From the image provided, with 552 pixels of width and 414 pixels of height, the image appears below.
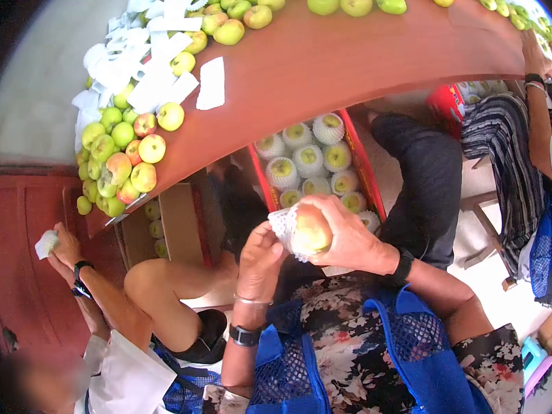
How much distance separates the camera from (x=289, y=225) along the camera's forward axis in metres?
0.30

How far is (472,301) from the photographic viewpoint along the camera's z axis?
192 millimetres

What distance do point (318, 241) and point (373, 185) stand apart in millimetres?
271

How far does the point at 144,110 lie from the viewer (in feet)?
1.33

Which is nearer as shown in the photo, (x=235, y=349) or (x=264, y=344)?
(x=264, y=344)

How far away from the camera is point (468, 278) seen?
55.5cm

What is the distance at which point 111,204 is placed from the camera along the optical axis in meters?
0.42

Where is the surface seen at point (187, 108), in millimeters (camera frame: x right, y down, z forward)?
(-205, -224, 415)

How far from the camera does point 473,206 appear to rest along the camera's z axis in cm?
53.4

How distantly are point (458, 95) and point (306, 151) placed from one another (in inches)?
19.91

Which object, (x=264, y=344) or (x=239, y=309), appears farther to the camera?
(x=239, y=309)

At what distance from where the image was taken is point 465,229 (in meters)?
0.55

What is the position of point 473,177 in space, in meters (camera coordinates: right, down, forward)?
(0.729, -0.121, 0.525)

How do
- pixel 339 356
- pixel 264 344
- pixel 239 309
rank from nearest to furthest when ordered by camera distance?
pixel 339 356
pixel 264 344
pixel 239 309

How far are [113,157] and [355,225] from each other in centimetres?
48.7

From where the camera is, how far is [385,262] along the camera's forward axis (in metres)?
0.25

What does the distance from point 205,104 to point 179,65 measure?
14.5 centimetres

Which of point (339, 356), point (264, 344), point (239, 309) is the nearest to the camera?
point (339, 356)

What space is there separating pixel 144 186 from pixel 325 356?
0.44 m

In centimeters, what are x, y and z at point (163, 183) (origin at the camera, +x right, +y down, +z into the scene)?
(-26.0, -5.5, 44.0)

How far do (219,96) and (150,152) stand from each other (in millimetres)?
182

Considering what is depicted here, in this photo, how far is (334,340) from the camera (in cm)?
21.4
